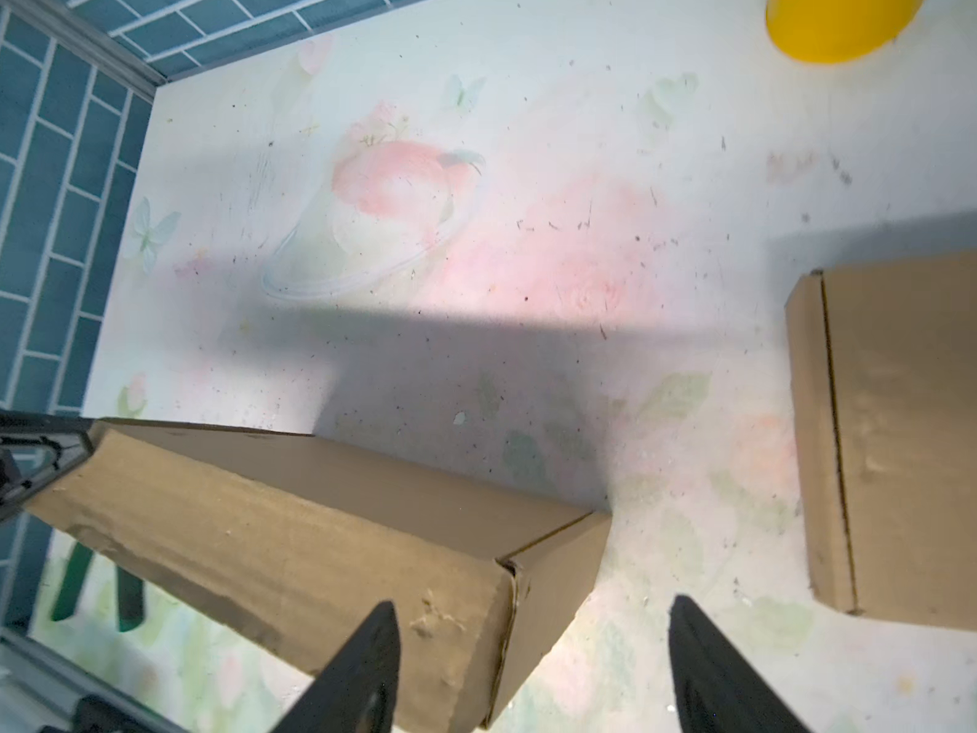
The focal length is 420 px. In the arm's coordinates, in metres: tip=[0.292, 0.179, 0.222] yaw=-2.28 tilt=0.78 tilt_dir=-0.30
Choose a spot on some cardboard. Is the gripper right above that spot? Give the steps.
Cardboard: pixel (950, 356)
Where the gripper would land: (634, 531)
Error right in the picture: about 0.158 m
Error up in the picture: about 0.084 m
Picture right, in the arm's axes = (cos(yaw), sin(yaw)) = (cos(-2.28), sin(-2.28)) = (-0.651, -0.759)
Picture up, in the arm's axes = (-sin(yaw), cos(yaw)) = (0.759, -0.651)
Move = error right * picture right + error up * picture up = 0.158 * (-0.651, -0.759) + 0.084 * (0.759, -0.651) = (-0.039, -0.175) m
Target = tip + move = (0.292, 0.179) + (-0.039, -0.175) = (0.253, 0.004) m
Distance to move = sqrt((-0.039)^2 + (-0.175)^2) = 0.179 m
Lined up (within 0.02 m)? 0.179 >= 0.02, so no
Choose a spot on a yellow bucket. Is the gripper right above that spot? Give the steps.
Yellow bucket: pixel (819, 28)
Where the gripper would land: (634, 531)
Error right in the picture: about 0.140 m
Error up in the picture: about 0.299 m
Picture right, in the arm's axes = (cos(yaw), sin(yaw)) = (cos(-2.28), sin(-2.28)) = (-0.651, -0.759)
Picture up, in the arm's axes = (-sin(yaw), cos(yaw)) = (0.759, -0.651)
Move = error right * picture right + error up * picture up = 0.140 * (-0.651, -0.759) + 0.299 * (0.759, -0.651) = (0.136, -0.301) m
Target = tip + move = (0.292, 0.179) + (0.136, -0.301) = (0.428, -0.122) m
Distance to move = sqrt(0.136^2 + (-0.301)^2) = 0.330 m
Lined up (within 0.02 m)? 0.330 >= 0.02, so no
